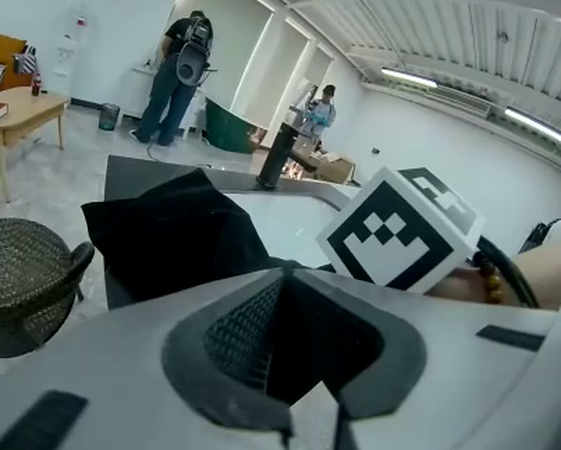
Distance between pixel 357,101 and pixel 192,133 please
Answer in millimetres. ~4253 millimetres
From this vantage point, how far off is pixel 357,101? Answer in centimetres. ~470.7 centimetres
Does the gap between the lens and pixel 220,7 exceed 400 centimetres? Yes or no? No
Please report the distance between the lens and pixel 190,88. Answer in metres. ~1.940 metres
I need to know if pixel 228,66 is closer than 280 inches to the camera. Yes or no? Yes
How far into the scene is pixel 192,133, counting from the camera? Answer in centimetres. ~315.7 centimetres
